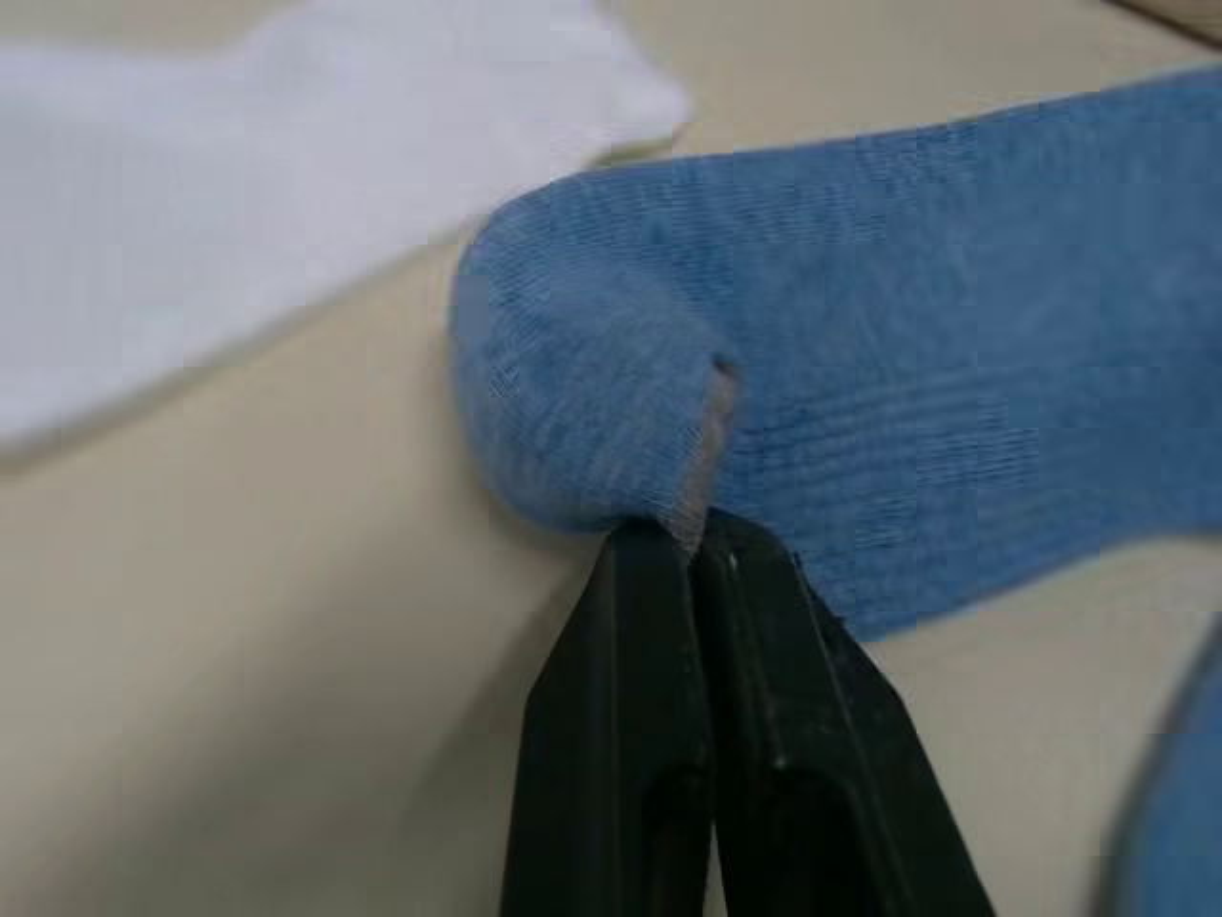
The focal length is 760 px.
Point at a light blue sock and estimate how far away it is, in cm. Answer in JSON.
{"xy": [957, 323], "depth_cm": 12.4}
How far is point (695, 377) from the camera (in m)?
0.097
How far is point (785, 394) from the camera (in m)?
0.111
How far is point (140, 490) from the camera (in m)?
0.113
